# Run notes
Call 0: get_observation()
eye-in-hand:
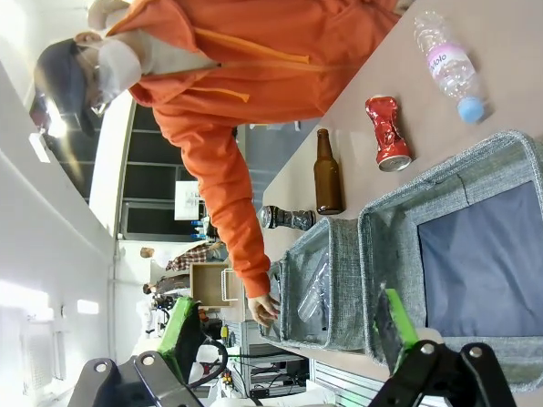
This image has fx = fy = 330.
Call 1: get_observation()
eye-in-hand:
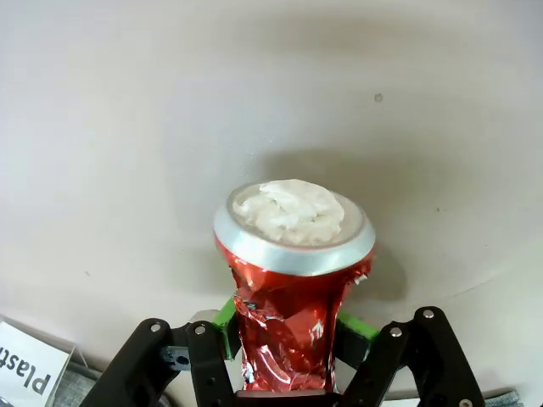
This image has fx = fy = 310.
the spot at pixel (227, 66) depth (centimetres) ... 12.2
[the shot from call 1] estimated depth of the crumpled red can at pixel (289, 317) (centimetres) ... 10.4
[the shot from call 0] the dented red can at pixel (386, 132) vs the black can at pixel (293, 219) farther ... black can
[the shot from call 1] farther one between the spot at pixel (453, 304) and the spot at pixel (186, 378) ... spot at pixel (186, 378)
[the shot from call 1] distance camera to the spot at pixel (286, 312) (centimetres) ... 10.3
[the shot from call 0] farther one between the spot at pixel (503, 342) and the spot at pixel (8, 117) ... spot at pixel (8, 117)
